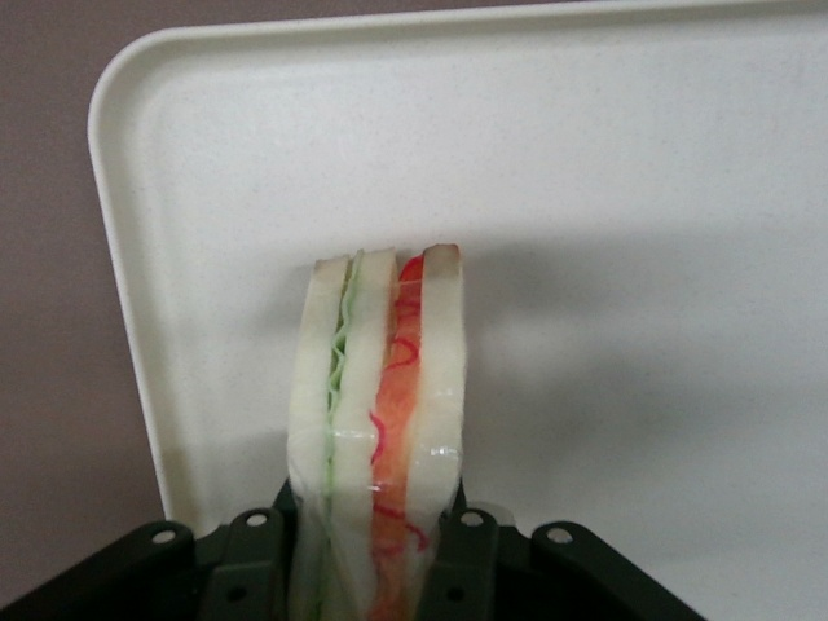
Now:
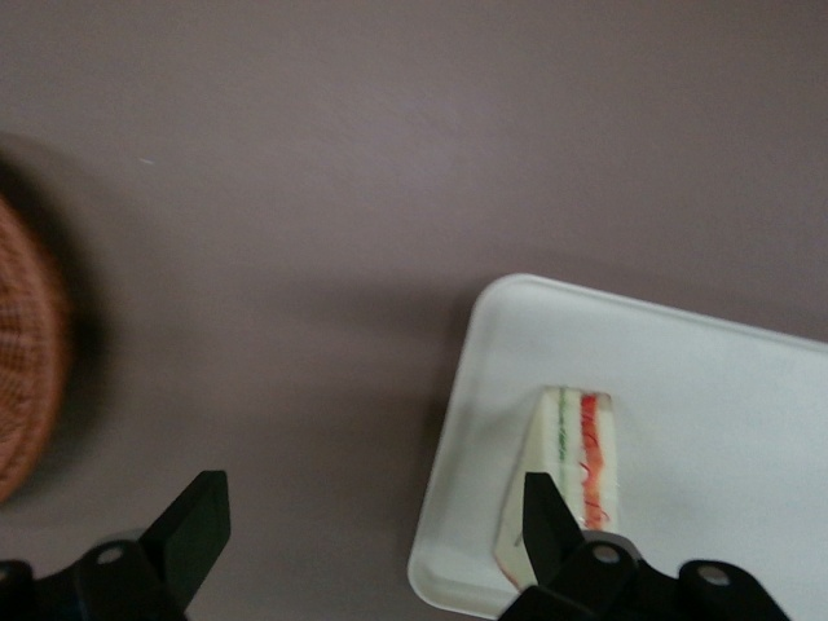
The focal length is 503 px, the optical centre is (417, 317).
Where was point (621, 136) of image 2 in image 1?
out of view
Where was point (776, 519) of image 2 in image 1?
out of view
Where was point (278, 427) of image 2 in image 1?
out of view
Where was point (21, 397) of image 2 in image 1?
out of view
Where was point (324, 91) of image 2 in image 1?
out of view
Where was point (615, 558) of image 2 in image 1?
on the gripper
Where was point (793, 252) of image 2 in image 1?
out of view
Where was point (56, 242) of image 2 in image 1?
out of view
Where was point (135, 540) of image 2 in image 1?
on the gripper
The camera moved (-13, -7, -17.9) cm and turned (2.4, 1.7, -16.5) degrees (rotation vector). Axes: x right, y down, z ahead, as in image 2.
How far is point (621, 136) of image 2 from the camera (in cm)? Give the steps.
Same point in image 1: out of view, so can't triangulate
Depth by eye ≈ 32.6 cm
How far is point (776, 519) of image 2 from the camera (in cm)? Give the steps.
Same point in image 1: out of view, so can't triangulate
Depth by eye ≈ 37.5 cm
